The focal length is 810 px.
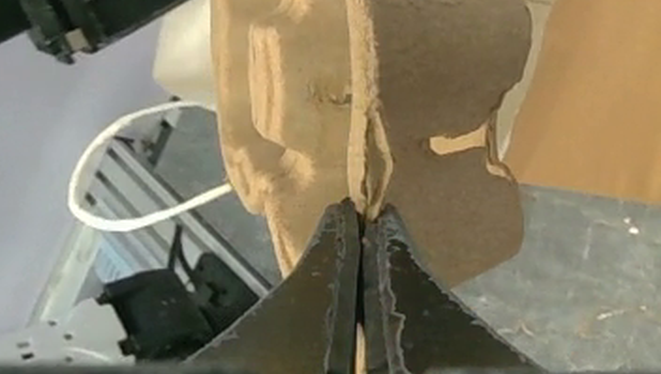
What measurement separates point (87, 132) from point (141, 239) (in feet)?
0.458

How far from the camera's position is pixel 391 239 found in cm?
12.1

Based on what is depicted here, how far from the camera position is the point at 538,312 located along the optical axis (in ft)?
1.839

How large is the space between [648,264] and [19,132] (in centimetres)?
62.7

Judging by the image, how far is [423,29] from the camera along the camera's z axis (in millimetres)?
163

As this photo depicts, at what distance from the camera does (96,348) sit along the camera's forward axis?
1.965ft

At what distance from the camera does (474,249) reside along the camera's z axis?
188 mm

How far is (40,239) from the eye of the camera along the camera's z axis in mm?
929

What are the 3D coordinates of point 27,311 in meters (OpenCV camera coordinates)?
(-0.349, 0.142, 0.969)

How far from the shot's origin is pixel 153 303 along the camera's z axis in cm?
63.2

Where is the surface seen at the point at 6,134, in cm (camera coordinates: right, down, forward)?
(-32.6, -5.4, 83.5)

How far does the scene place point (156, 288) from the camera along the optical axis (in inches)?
25.29

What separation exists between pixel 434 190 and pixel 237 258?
60.0 centimetres

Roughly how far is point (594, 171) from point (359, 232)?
288 mm

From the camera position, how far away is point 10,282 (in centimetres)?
93.3

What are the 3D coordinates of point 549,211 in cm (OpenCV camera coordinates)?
(15.4, 1.7, 56.4)
